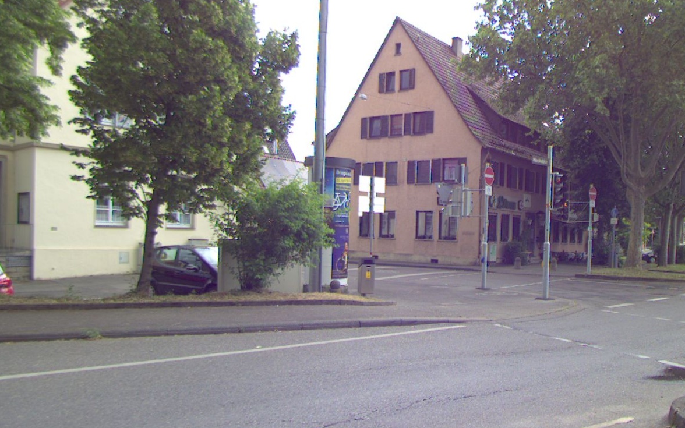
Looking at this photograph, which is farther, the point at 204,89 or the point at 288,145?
the point at 288,145

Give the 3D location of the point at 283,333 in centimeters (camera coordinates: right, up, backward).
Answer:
(-85, -170, -859)

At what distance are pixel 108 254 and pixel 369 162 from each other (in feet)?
57.8

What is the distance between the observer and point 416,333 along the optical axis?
8821 millimetres

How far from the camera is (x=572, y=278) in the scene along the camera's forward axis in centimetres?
2189

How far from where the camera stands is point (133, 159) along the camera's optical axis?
33.5 ft

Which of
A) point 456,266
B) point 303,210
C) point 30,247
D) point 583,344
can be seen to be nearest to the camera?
point 583,344

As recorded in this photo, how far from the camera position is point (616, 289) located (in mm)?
17750

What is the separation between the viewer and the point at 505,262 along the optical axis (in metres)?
30.3

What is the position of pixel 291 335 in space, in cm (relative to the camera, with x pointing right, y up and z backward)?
(-72, -168, -839)

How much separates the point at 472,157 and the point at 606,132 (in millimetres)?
8012

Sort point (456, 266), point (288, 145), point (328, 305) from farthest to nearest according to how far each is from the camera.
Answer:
point (288, 145), point (456, 266), point (328, 305)

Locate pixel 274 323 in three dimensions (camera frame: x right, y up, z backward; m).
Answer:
(-1.04, -1.65, -9.14)

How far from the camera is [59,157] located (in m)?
22.4

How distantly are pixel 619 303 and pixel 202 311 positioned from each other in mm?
9914

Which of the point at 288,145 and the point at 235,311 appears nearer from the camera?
the point at 235,311

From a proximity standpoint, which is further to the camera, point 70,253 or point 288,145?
point 288,145

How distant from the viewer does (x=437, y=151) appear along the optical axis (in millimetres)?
33134

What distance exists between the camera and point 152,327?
28.0 ft

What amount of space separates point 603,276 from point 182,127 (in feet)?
62.0

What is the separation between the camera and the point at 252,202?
37.8 feet

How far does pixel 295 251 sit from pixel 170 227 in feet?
45.1

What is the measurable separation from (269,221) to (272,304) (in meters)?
2.34
